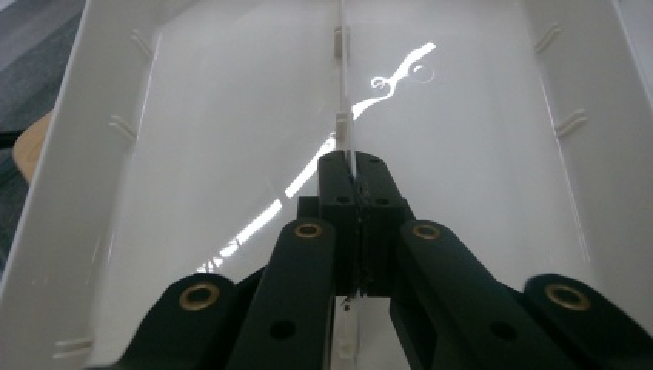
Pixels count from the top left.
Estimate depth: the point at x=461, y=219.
Depth: 16.7 cm.

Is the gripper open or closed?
It looks closed.

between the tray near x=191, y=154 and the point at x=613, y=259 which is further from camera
Looks like the tray near x=191, y=154.

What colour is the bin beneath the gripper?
The bin is white.

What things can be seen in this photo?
A black gripper with brass-coloured rings is over a glossy plastic bin with a divider, and part of a floor shows at the side.

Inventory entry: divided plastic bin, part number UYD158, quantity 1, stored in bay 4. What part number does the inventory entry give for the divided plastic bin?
UYD158

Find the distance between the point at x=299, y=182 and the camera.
Its depth is about 17.7 cm.

